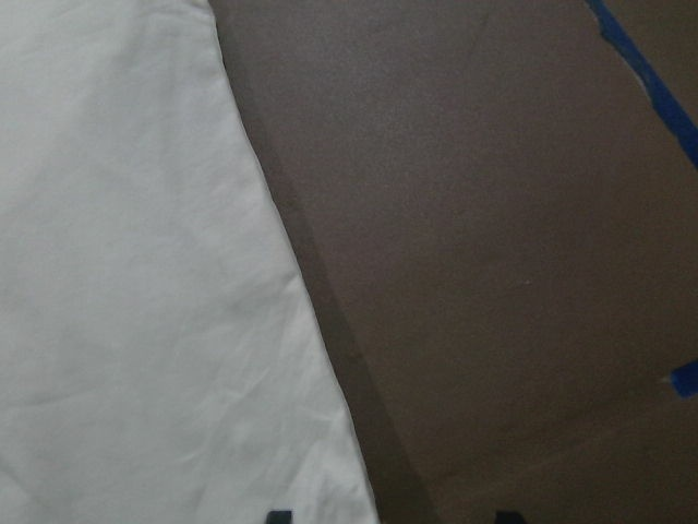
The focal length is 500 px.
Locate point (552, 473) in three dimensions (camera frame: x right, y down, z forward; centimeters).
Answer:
(7.2, 7.6, 17.9)

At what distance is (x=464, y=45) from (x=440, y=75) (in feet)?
0.063

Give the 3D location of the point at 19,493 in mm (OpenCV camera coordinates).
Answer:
(-130, 92, 196)

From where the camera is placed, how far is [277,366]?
19.7cm

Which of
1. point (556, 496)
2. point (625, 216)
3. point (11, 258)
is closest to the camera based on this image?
point (556, 496)

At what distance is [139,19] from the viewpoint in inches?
9.97

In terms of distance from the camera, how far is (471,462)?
18.3cm

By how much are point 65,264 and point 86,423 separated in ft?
0.226

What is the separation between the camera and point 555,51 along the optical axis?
0.224 meters

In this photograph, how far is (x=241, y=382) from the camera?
198mm

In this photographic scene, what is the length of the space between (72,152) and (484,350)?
20.5 centimetres

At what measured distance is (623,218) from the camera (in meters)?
0.201

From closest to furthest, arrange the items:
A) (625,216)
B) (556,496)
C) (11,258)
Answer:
(556,496), (625,216), (11,258)

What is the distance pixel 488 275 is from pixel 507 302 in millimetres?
13

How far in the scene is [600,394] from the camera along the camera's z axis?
0.604 ft

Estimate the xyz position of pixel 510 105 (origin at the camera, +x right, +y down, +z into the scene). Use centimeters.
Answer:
(7.0, -6.7, 22.0)

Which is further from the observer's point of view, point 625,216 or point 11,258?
point 11,258

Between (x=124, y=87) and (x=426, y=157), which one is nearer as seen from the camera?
(x=426, y=157)

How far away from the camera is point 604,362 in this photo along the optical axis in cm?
18.7

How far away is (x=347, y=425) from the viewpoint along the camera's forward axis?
186 mm

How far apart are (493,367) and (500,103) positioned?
0.373 ft

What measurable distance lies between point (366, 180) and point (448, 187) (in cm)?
3.5

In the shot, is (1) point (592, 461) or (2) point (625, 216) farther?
(2) point (625, 216)
